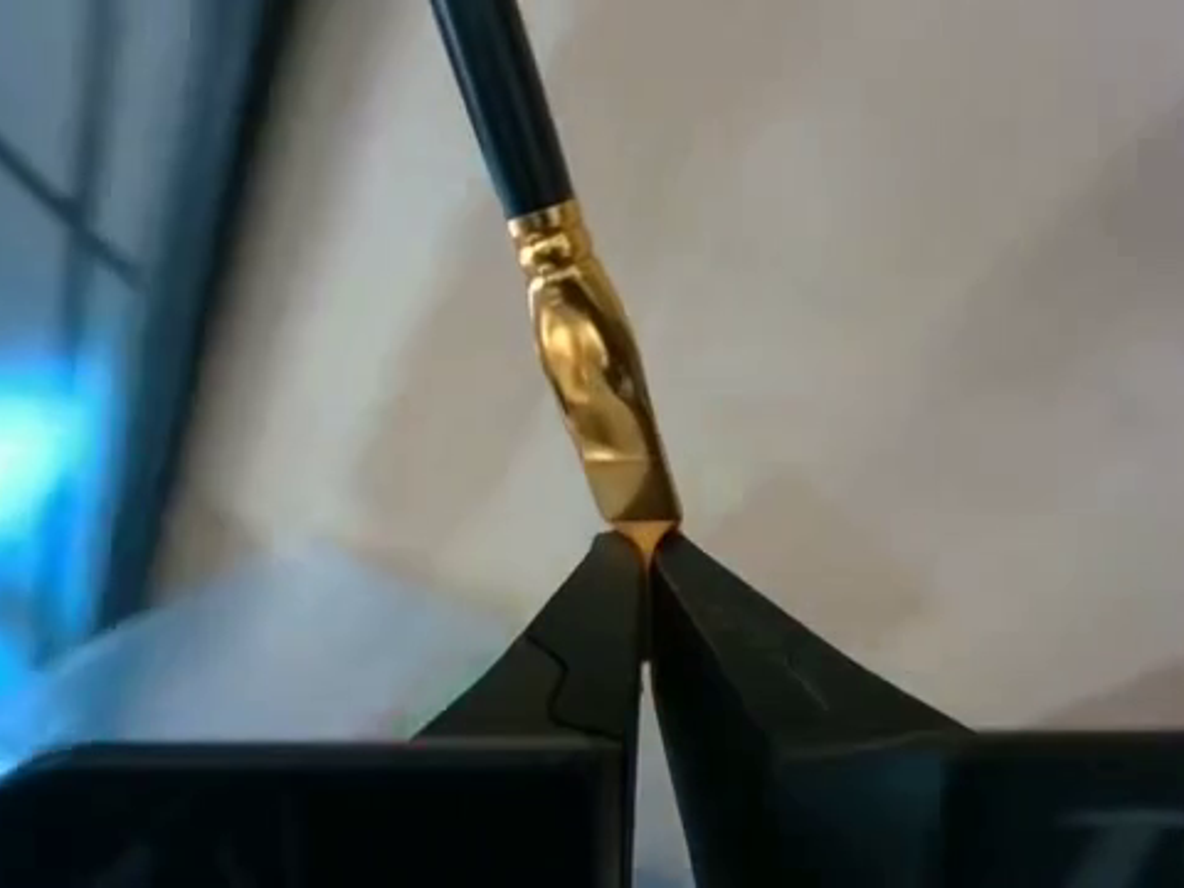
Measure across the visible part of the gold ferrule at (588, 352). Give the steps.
Physical span ~ 4.1 cm
Edge pixels: (542, 211), (653, 546)
Apparent span = sqrt((653 - 542)**2 + (546 - 211)**2) = 353 px
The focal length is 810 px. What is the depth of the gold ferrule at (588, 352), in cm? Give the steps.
Depth = focal length * physical span / apparent span = 810 * 4.1 / 353 = 9.4 cm
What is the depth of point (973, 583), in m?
0.159
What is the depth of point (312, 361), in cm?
23.0
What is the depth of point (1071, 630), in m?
0.153
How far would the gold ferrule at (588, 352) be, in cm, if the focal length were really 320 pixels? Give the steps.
Depth = focal length * physical span / apparent span = 320 * 4.1 / 353 = 3.7 cm
